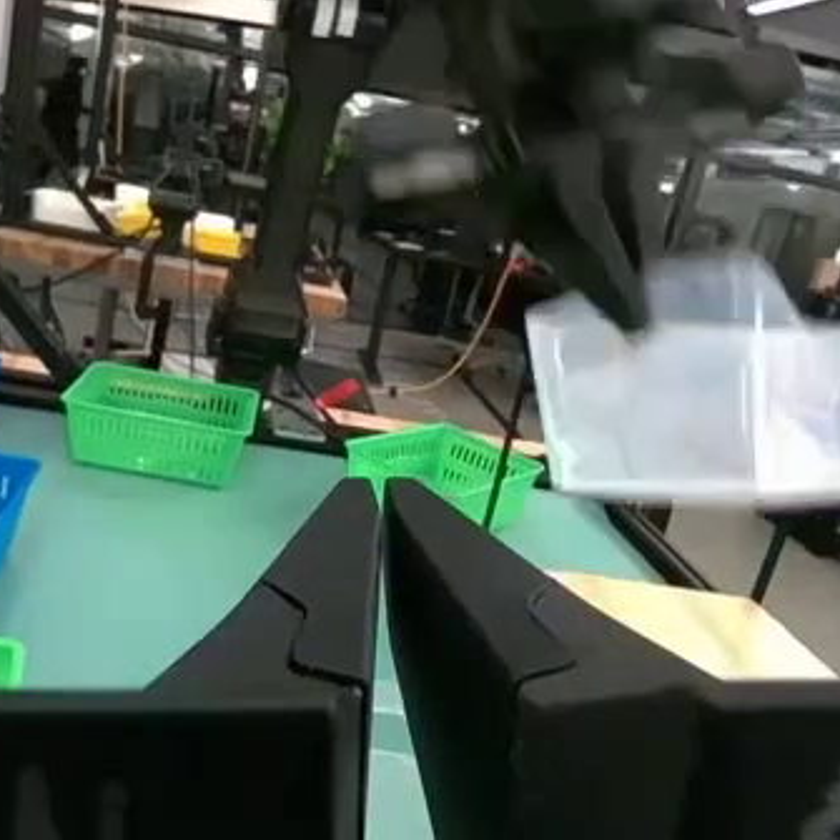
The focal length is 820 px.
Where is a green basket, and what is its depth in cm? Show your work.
Position in the image: (159, 425)
Edges: (66, 407), (244, 440)
Span in pixels = √((244 − 66)² + (440 − 407)²) = 181 px
True span ≈ 14.0 cm
Distance from the camera = focal length × true span / span in pixels = 820 × 14.0 / 181 = 63.4 cm
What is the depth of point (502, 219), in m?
0.316
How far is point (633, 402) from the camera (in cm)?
29.9
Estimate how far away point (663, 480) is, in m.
0.294
